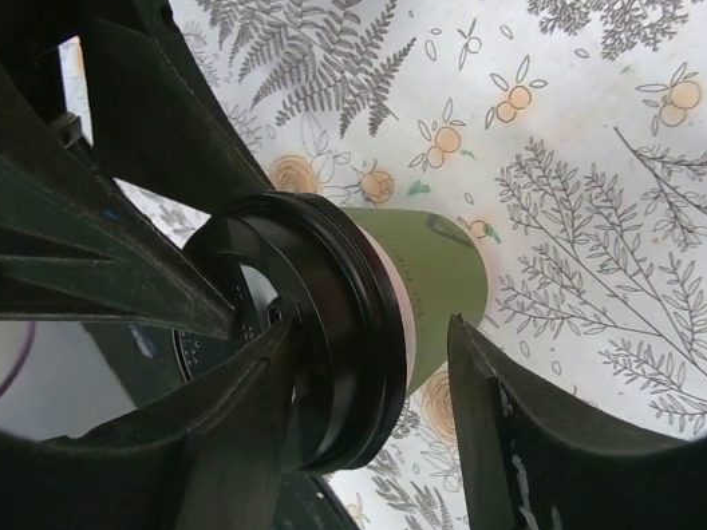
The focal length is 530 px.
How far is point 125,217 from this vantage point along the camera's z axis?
0.14 meters

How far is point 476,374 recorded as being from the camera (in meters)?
0.10

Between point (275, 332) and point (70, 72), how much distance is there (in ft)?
1.27

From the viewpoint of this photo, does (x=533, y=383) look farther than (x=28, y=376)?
No

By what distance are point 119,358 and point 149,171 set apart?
28.1cm

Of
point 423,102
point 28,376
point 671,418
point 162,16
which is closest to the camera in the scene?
point 162,16

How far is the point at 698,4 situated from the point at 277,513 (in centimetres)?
35.3

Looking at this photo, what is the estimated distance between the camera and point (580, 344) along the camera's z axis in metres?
0.22

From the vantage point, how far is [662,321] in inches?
7.74

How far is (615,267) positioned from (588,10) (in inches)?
3.93

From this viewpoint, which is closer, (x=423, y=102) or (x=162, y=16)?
(x=162, y=16)

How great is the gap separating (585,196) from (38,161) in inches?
7.30

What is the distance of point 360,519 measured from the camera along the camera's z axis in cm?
30.4

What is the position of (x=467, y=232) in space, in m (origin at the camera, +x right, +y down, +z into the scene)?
(0.052, -0.015, 0.238)

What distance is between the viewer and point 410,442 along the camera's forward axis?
0.28 m

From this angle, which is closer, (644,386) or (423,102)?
(644,386)

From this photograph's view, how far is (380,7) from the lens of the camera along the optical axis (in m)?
0.25

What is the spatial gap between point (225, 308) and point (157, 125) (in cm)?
7.2

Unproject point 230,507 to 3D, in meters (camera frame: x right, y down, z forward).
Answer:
(-0.019, 0.038, 0.083)

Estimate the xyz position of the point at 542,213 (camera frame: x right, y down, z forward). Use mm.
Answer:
(80, -22, 217)

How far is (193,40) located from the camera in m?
0.33

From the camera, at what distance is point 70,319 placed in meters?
0.16

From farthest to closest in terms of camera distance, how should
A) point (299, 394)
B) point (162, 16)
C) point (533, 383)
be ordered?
point (162, 16), point (299, 394), point (533, 383)
